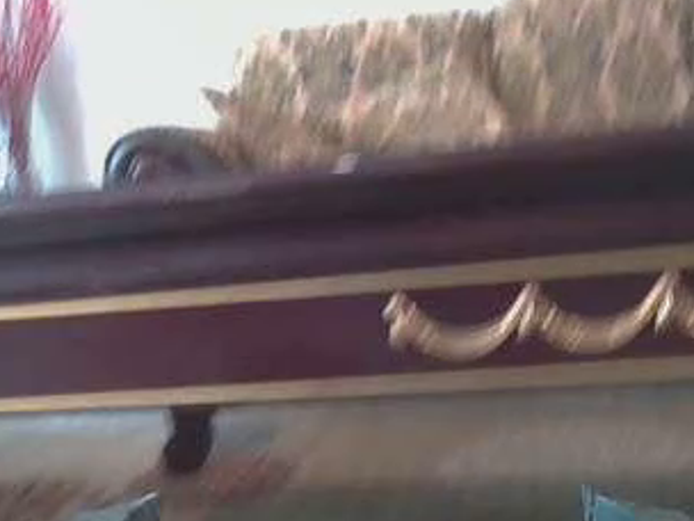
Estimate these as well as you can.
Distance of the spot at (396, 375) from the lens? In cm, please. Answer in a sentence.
In camera coordinates, the spot at (396, 375) has a depth of 78.0 cm.
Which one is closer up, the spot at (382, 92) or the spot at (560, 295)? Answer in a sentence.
Of the spot at (560, 295) and the spot at (382, 92), the one nearer the lens is the spot at (560, 295).
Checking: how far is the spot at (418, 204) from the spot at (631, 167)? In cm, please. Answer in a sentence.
The spot at (631, 167) lies at a distance from the spot at (418, 204) of about 16.8 cm.
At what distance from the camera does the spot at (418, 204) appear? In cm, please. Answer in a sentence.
The depth of the spot at (418, 204) is 74.2 cm.
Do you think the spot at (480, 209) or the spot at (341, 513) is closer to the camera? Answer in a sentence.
Of the spot at (480, 209) and the spot at (341, 513), nearest the camera position is the spot at (480, 209).
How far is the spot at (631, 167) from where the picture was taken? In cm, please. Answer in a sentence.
The spot at (631, 167) has a depth from the camera of 69.8 cm.
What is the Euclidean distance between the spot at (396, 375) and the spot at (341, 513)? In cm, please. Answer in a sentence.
The estimated distance from the spot at (341, 513) to the spot at (396, 375) is 61.9 cm.
